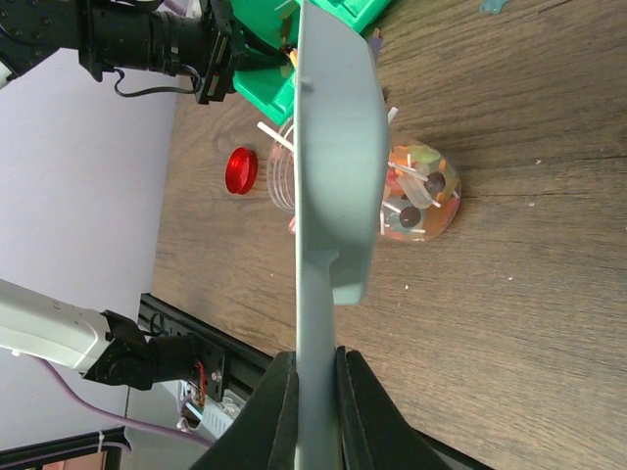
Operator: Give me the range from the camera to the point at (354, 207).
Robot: Roughly 9.9 cm.
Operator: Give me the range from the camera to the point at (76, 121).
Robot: Roughly 71.6 cm.
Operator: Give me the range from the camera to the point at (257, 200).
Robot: Roughly 49.6 cm.
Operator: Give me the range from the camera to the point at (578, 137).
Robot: Roughly 22.6 cm.
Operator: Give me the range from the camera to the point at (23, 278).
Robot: Roughly 67.5 cm.
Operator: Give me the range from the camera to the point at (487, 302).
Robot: Roughly 25.7 cm.
